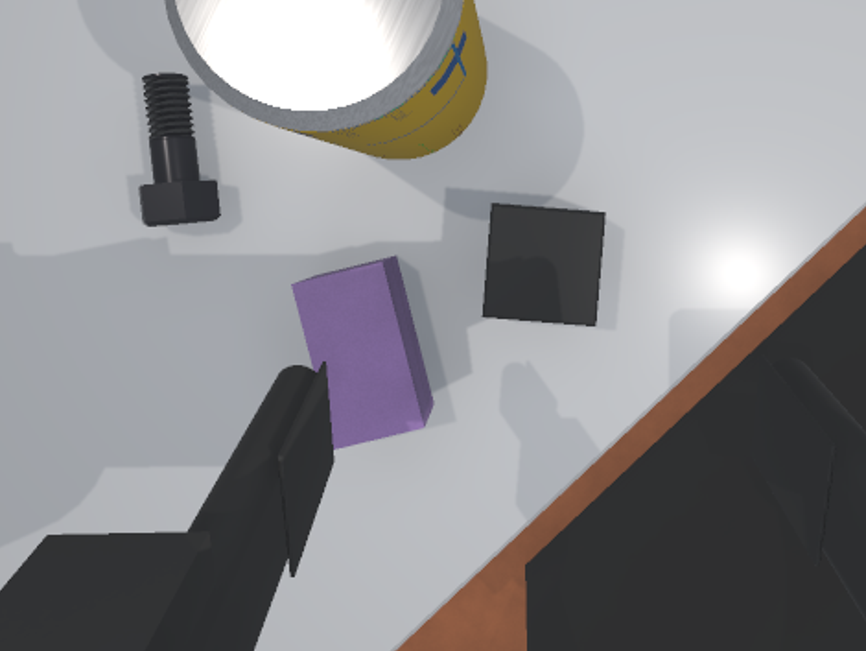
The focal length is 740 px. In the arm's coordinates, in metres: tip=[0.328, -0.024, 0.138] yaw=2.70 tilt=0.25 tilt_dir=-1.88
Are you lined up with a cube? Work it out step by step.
Cube: at (544, 264)
Going straight down, the gripper lands at: (532, 309)
Error right in the image ≈ 0.003 m
Error up in the image ≈ 0.021 m
Image right, in the arm's axes = (cos(yaw), sin(yaw)) = (cos(2.70), sin(2.70)) = (-0.904, 0.427)
Image up, in the arm's axes = (-sin(yaw), cos(yaw)) = (-0.427, -0.904)
Move = error right × image right + error up × image up = 0.003 × (-0.904, 0.427) + 0.021 × (-0.427, -0.904) = (-0.012, -0.018) m
New position = tip + move = (0.328, -0.024) + (-0.012, -0.018) = (0.316, -0.042) m
Distance to move = √((-0.012)² + (-0.018)²) = 0.022 m
Lined up (within 0.02 m)? 0.022 ≥ 0.02, so no
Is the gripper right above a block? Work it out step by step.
Block: at (365, 351)
Going straight down, the gripper lands at: (532, 309)
Error right in the image ≈ -0.058 m
Error up in the image ≈ -0.009 m
Image right, in the arm's axes = (cos(yaw), sin(yaw)) = (cos(2.70), sin(2.70)) = (-0.904, 0.427)
Image up, in the arm's axes = (-sin(yaw), cos(yaw)) = (-0.427, -0.904)
Move = error right × image right + error up × image up = -0.058 × (-0.904, 0.427) + (-0.009) × (-0.427, -0.904) = (0.056, -0.017) m
New position = tip + move = (0.328, -0.024) + (0.056, -0.017) = (0.384, -0.041) m
Distance to move = √(0.056² + (-0.017)²) = 0.059 m
Lined up (within 0.02 m)? 0.059 ≥ 0.02, so no
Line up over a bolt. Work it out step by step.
Bolt: at (174, 157)
Going straight down, the gripper lands at: (532, 309)
Error right in the image ≈ -0.127 m
Error up in the image ≈ 0.058 m
Image right, in the arm's axes = (cos(yaw), sin(yaw)) = (cos(2.70), sin(2.70)) = (-0.904, 0.427)
Image up, in the arm's axes = (-sin(yaw), cos(yaw)) = (-0.427, -0.904)
Move = error right × image right + error up × image up = -0.127 × (-0.904, 0.427) + 0.058 × (-0.427, -0.904) = (0.090, -0.107) m
New position = tip + move = (0.328, -0.024) + (0.090, -0.107) = (0.418, -0.131) m
Distance to move = √(0.090² + (-0.107)²) = 0.140 m
Lined up to begin with (within 0.02 m)? 0.140 ≥ 0.02, so no
